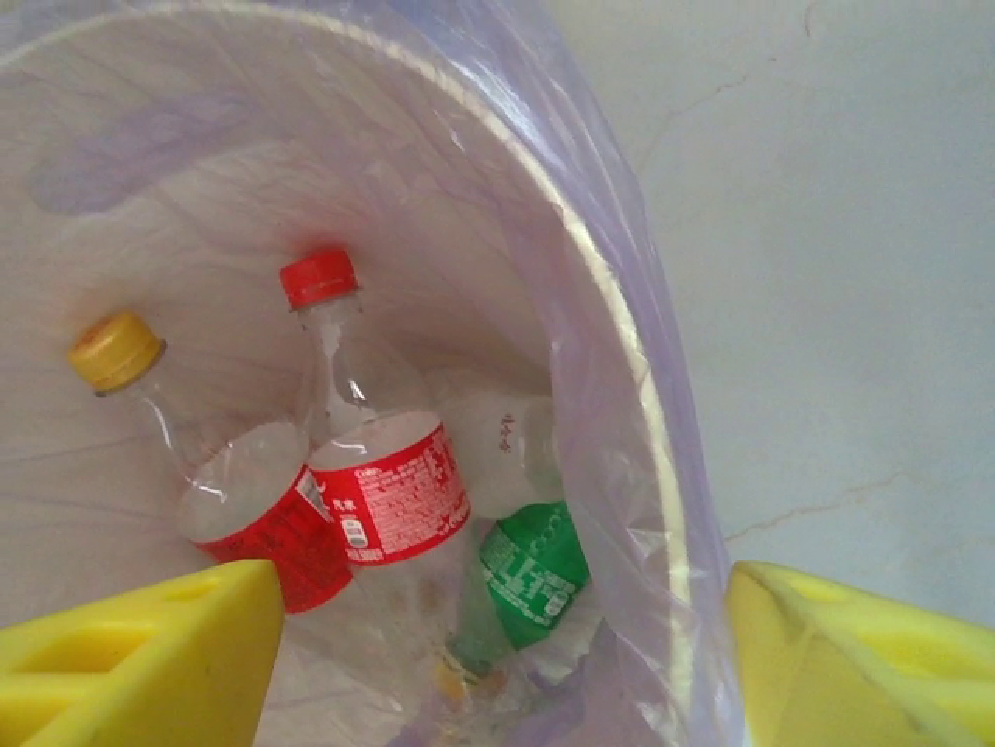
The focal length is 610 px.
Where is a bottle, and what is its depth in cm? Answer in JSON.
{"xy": [381, 462], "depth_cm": 25.3}
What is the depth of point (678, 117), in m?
0.416
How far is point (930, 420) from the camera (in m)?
0.338
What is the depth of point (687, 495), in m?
0.093
